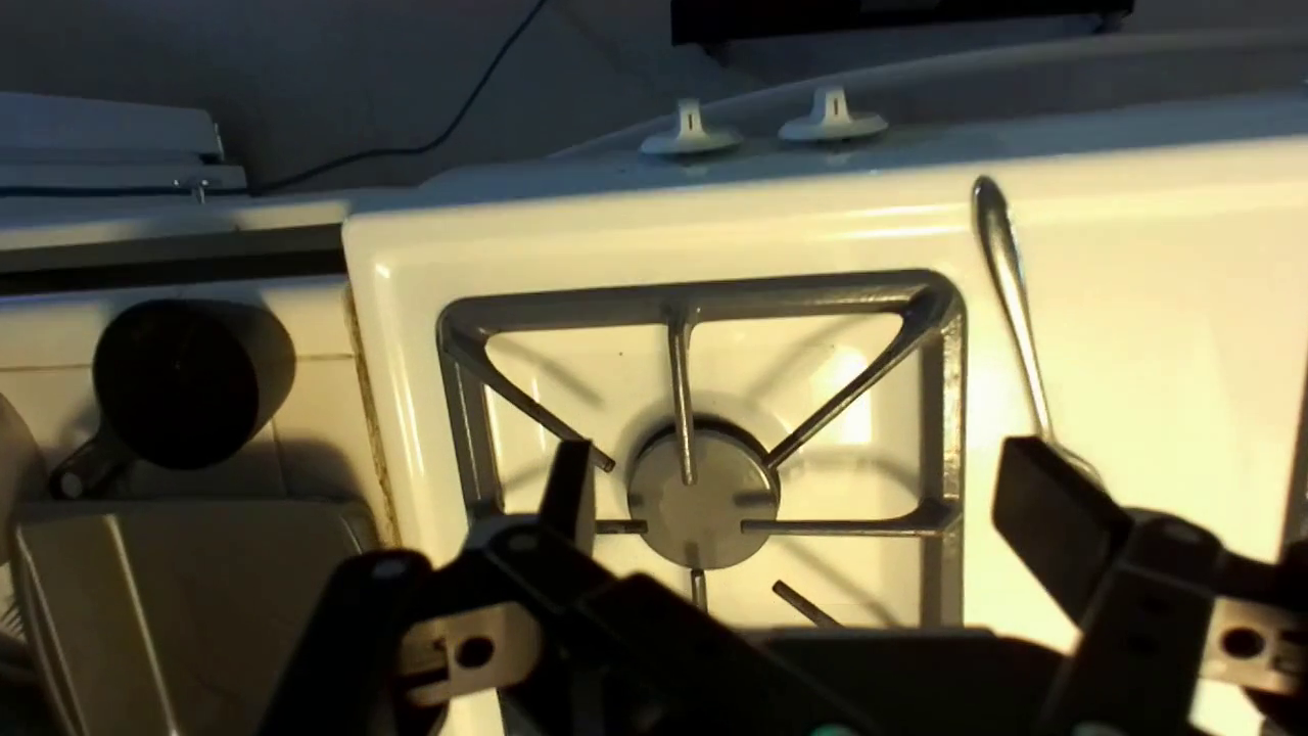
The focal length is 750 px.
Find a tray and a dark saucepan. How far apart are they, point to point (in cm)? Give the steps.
Tray: at (205, 604), depth ≈ 46.1 cm
Dark saucepan: at (184, 383), depth ≈ 41.7 cm
Offset in the image plane ≈ 13.7 cm
Depth offset = 46.1 - 41.7 = 4.4 cm
Straight-line distance = √(offset in the image plane² + depth offset²) = √(13.7² + 4.4²) = 14.4 cm
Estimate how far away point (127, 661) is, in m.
0.467
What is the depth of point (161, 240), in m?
0.477
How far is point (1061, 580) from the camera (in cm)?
13.6
